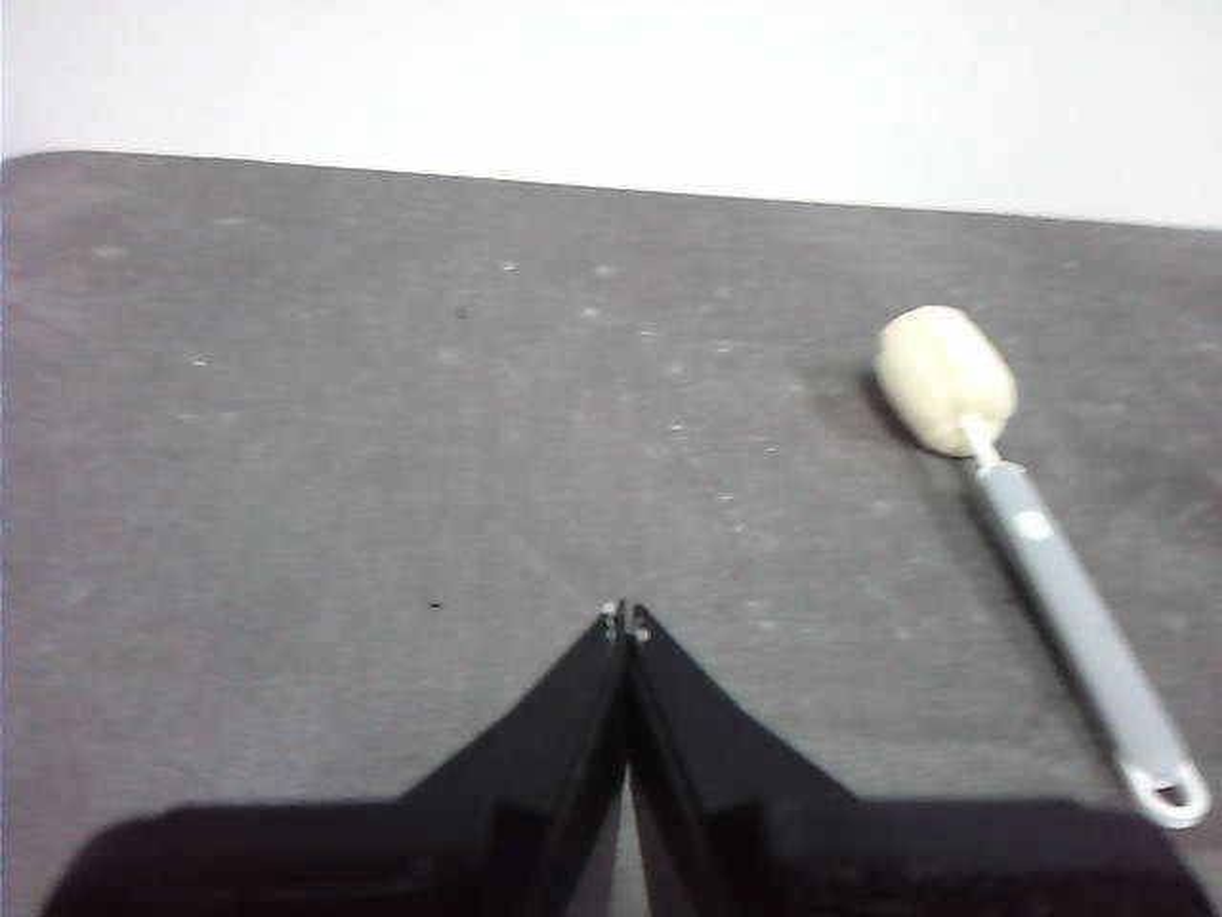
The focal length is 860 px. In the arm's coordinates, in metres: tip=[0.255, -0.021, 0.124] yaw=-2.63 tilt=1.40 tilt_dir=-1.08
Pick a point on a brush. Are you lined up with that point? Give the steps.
Brush: at (1041, 554)
Spot straight below the gripper: below the picture
Error right in the picture ≈ 0.171 m
Error up in the picture ≈ 0.169 m
Picture right, in the arm's axes = (cos(yaw), sin(yaw)) = (cos(-2.63), sin(-2.63)) = (-0.872, -0.490)
Picture up, in the arm's axes = (-sin(yaw), cos(yaw)) = (0.490, -0.872)
Move = error right × picture right + error up × picture up = 0.171 × (-0.872, -0.490) + 0.169 × (0.490, -0.872) = (-0.066, -0.231) m
Target = tip + move = (0.255, -0.021) + (-0.066, -0.231) = (0.189, -0.252) m
Distance to move = √((-0.066)² + (-0.231)²) = 0.240 m
Lined up (within 0.02 m)? 0.240 ≥ 0.02, so no
